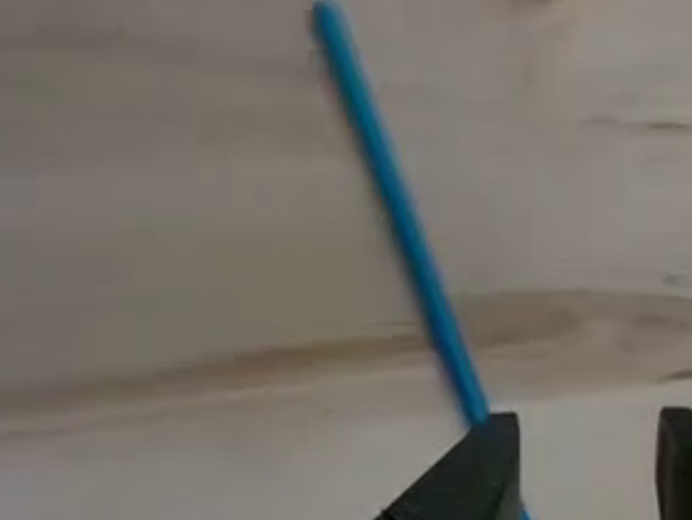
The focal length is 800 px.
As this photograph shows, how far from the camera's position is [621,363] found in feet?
0.547

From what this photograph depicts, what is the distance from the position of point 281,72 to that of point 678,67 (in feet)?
0.263

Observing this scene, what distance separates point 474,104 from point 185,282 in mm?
62

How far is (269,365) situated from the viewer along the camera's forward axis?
0.155 m

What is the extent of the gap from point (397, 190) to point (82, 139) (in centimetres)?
5.3

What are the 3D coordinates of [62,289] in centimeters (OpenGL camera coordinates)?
(-4.7, -0.5, -14.8)

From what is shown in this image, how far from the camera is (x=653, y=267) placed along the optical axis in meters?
0.164

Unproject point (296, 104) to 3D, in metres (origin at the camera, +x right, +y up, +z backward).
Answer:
(-0.008, 0.027, -0.148)

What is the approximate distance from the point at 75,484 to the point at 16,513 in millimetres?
11

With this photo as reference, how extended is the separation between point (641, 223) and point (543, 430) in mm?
49

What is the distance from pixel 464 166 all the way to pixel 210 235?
0.048m

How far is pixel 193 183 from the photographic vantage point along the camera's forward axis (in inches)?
5.82

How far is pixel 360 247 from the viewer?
0.505ft

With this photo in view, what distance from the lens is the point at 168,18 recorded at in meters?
0.143

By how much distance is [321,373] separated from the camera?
157 mm

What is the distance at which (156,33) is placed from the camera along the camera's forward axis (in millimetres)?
143

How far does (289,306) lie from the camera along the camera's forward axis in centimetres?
15.4

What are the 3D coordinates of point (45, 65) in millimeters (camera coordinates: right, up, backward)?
(-47, 31, -142)
